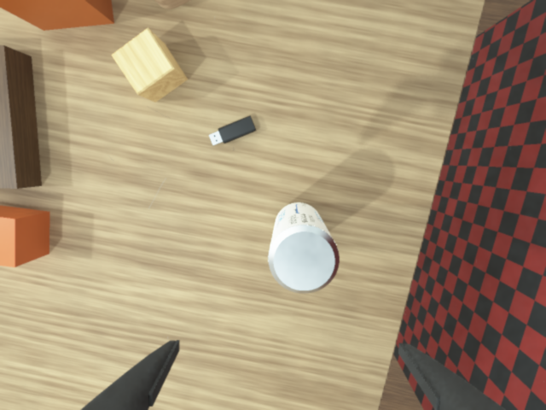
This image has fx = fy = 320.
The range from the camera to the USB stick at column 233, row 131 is thirty-four centimetres.
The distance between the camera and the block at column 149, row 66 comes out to thirty-one centimetres.
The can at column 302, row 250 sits twenty-three centimetres from the camera.
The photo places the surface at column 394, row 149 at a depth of thirty-five centimetres.
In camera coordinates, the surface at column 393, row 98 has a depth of thirty-four centimetres.
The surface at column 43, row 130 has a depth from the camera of thirty-six centimetres.
